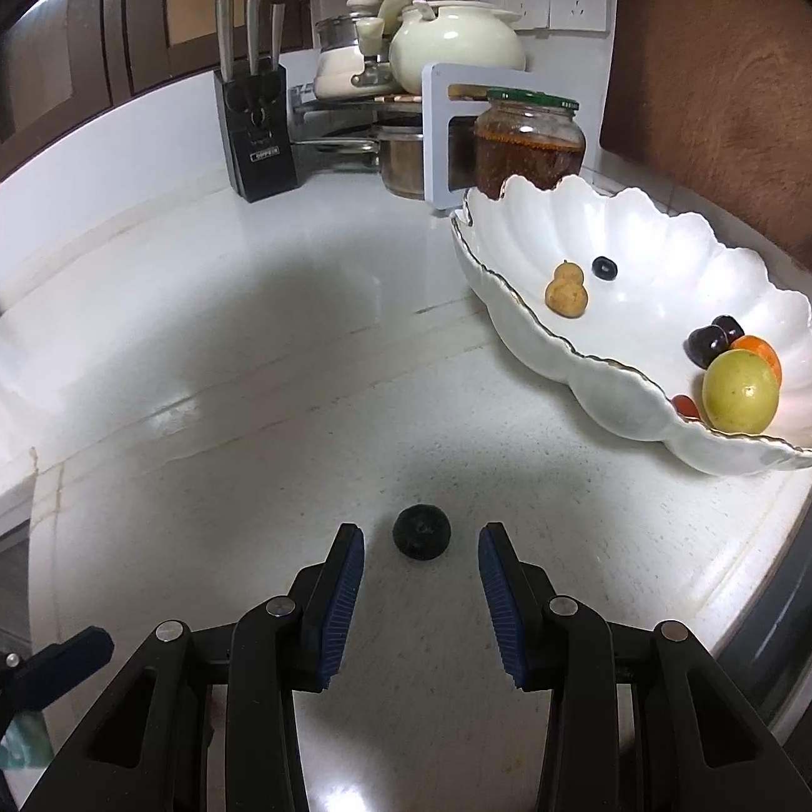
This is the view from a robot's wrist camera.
Jaw opening for the small round dark fruit at pixel (420, 531)? Roughly is fine. Don't use digits.
twenty-three millimetres

How far is the white scalloped bowl at pixel (670, 292) from where the picture was taken? Roughly is fine. Don't use digits.
two hundred fifty-four millimetres

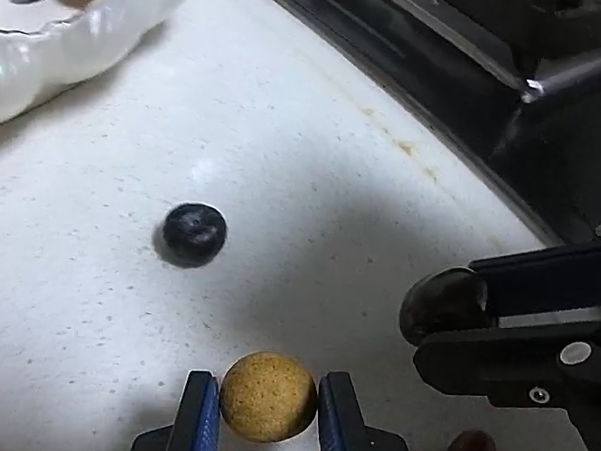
Jaw opening for the dark blue berry at pixel (193, 230)? Roughly is fine. Don't use digits.
twenty-two millimetres

How far is the dark blue berry at pixel (193, 230) from where the picture was taken? Roughly is fine. Don't use digits.
one hundred seventy-seven millimetres

